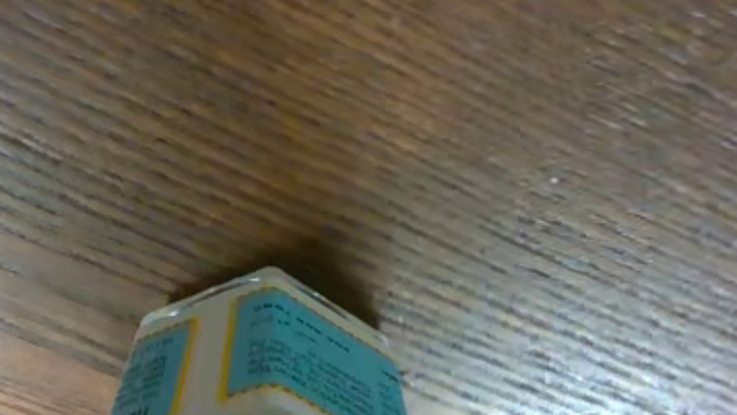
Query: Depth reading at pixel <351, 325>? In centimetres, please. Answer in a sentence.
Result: The depth of pixel <351, 325> is 10.3 cm.
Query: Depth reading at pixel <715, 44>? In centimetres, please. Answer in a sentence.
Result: The depth of pixel <715, 44> is 9.6 cm.
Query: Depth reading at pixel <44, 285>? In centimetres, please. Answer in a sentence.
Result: The depth of pixel <44, 285> is 10.2 cm.
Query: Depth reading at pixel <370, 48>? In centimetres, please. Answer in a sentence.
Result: The depth of pixel <370, 48> is 9.2 cm.
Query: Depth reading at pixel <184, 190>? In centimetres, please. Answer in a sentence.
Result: The depth of pixel <184, 190> is 9.8 cm.
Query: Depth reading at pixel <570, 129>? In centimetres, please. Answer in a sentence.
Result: The depth of pixel <570, 129> is 9.9 cm.
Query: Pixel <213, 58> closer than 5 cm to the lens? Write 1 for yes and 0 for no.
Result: 0
